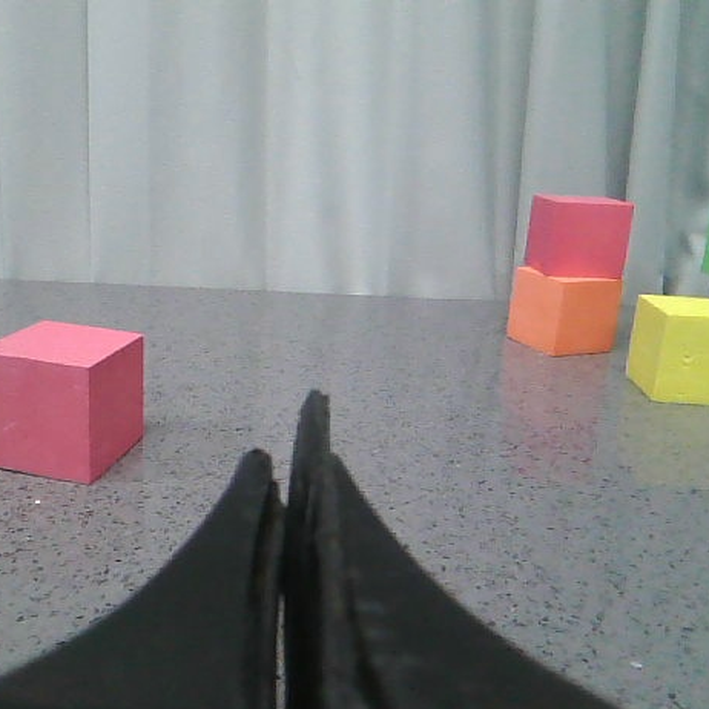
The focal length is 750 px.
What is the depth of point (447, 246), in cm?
78.3
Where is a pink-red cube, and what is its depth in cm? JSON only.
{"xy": [63, 399], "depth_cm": 35.8}
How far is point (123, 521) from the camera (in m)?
0.338
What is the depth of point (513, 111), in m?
0.761
